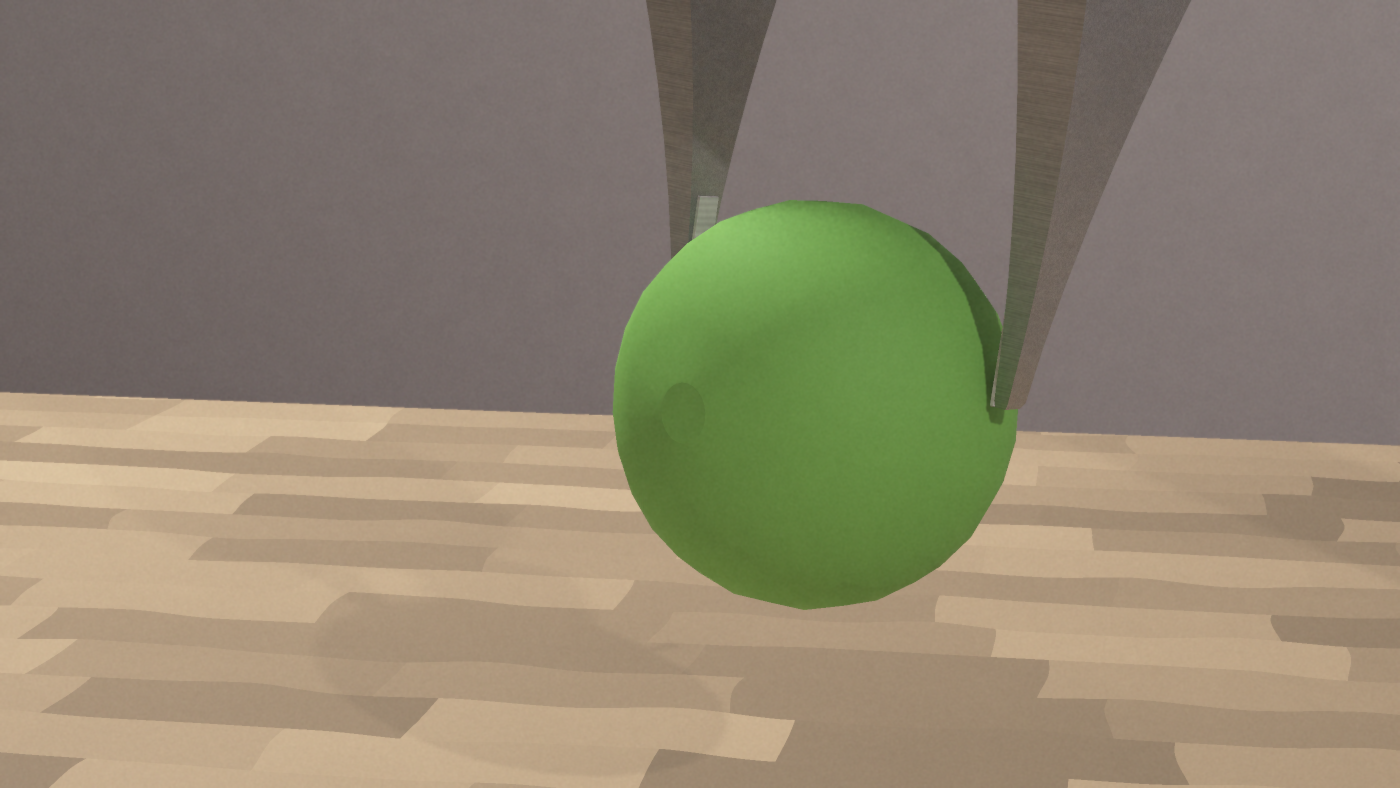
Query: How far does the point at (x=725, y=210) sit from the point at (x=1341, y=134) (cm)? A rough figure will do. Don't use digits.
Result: eighty-two centimetres
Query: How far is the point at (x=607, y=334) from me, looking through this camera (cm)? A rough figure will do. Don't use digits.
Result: three hundred thirty-seven centimetres
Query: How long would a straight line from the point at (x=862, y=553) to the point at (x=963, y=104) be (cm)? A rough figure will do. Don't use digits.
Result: two hundred seventy centimetres
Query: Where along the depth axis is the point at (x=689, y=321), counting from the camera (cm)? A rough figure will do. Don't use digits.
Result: forty-three centimetres
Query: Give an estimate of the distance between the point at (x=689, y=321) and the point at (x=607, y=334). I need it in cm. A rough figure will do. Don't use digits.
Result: two hundred ninety-four centimetres
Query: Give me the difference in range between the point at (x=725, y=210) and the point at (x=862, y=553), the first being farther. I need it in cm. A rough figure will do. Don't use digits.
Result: two hundred eighty-two centimetres
